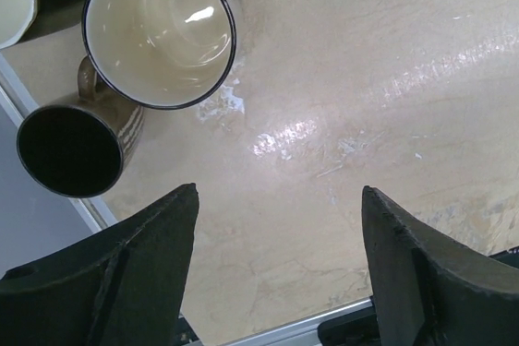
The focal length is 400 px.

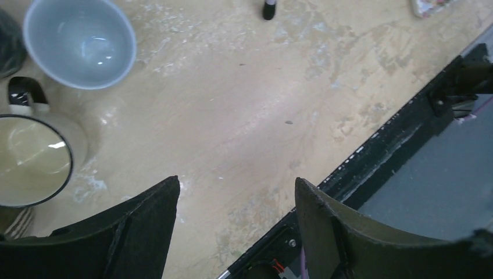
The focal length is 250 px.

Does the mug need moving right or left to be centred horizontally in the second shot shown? right
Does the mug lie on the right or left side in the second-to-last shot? left
